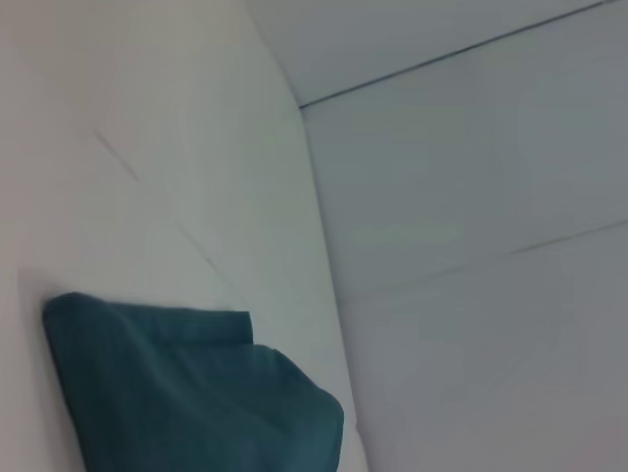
The spot at pixel (153, 32) — depth? No need to be exact. Tell me briefly.
Answer: 557mm or so.
The spot at pixel (6, 259) — depth? No need to be exact. Tell me briefly.
Answer: 281mm or so.
The spot at pixel (561, 380) — depth? No need to be exact. Tell me briefly.
Answer: 869mm or so.
The spot at pixel (552, 56) — depth? No need to be exact. Tell me briefly.
Answer: 1120mm or so.
The spot at pixel (620, 77) — depth? No need to be exact. Tell me briefly.
Answer: 1076mm or so.
